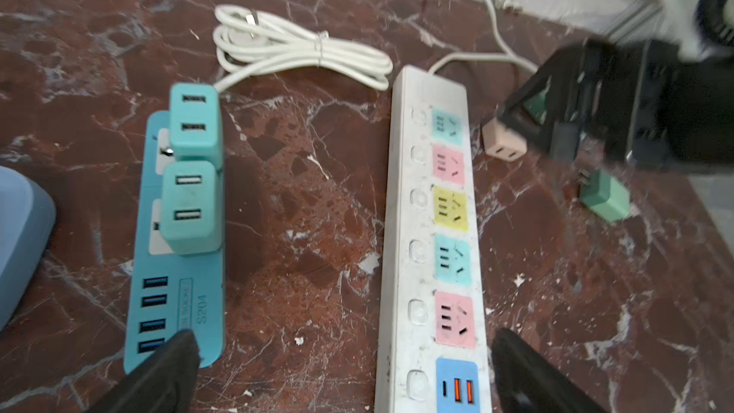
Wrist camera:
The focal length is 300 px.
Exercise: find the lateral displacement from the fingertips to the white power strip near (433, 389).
62 mm right or so.

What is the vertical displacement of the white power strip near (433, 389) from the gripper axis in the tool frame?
I'd say 128 mm down.

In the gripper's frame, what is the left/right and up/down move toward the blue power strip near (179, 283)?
The gripper should go 98 mm left and 47 mm down.

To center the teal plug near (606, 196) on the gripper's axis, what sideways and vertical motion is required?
To line the gripper up with the teal plug near (606, 196) in its own frame, it should move 306 mm right and 88 mm down.

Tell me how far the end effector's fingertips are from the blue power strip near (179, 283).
I estimate 131 mm.

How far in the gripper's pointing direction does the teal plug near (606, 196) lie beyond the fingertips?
Approximately 235 mm.

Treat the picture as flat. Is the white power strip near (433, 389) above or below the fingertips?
In the picture, the white power strip near (433, 389) is below the fingertips.

